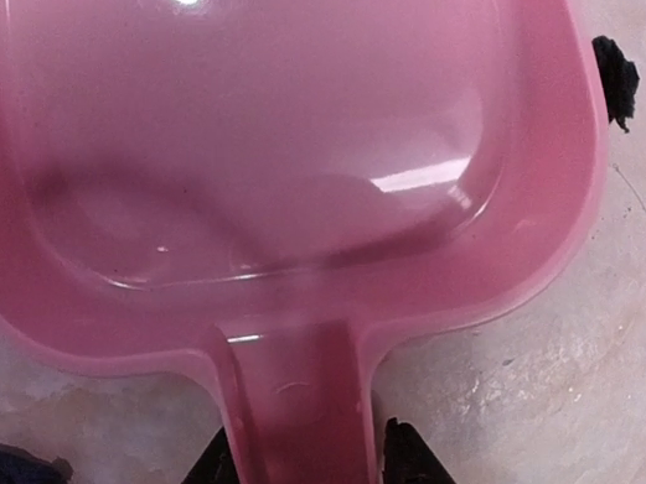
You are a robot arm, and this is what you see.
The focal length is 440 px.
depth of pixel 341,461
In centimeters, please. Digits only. 7.9
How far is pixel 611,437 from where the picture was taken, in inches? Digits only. 4.1
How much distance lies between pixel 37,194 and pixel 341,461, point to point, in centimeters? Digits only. 9.4
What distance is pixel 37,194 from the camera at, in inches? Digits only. 3.7
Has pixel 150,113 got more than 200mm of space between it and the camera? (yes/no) no
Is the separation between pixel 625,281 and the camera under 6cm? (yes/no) no
